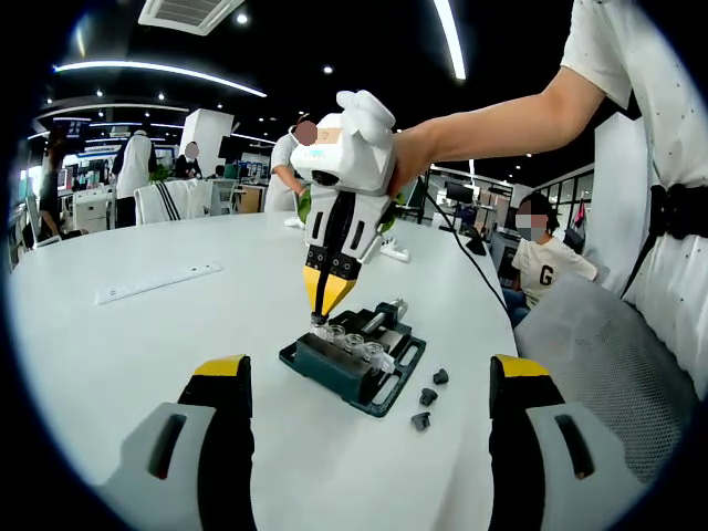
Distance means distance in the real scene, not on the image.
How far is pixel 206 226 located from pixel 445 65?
126.37 inches

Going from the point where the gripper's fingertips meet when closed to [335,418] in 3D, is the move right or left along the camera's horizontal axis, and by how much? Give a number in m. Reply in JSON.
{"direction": "left", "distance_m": 0.031}

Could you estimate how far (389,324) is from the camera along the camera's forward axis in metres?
0.314

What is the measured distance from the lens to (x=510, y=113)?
180 mm

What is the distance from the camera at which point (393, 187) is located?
21.2cm

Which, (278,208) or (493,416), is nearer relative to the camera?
(493,416)

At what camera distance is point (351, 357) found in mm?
208

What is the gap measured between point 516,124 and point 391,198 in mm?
167

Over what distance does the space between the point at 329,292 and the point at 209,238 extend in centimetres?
60.9

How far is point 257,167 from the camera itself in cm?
544.5

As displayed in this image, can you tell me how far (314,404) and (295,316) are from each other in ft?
0.537

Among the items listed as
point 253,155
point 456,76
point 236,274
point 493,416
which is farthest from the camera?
point 253,155

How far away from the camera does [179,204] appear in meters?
0.779

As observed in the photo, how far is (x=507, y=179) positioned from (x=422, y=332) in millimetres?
6478

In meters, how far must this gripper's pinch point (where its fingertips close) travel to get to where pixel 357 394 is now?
0.103

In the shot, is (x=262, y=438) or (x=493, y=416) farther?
(x=262, y=438)

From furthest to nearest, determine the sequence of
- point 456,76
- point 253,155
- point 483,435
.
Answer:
point 253,155 → point 456,76 → point 483,435

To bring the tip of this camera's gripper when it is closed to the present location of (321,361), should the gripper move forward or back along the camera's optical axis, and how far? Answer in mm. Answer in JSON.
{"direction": "forward", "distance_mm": 91}

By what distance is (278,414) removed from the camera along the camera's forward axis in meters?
0.168

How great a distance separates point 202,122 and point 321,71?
3.506 meters

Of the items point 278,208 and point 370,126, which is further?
point 278,208

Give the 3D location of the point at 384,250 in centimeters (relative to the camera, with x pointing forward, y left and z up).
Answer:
(76.1, -6.4, 2.8)

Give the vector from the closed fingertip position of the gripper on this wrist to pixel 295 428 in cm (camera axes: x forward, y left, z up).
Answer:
(4.2, 6.4, -9.0)

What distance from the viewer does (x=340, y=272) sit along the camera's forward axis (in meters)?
0.218

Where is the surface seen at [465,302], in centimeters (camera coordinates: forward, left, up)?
(49.6, -23.1, -10.0)

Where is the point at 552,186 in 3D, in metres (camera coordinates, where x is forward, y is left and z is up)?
(3.790, -4.214, 1.632)

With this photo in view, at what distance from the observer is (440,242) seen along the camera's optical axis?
120.7 cm
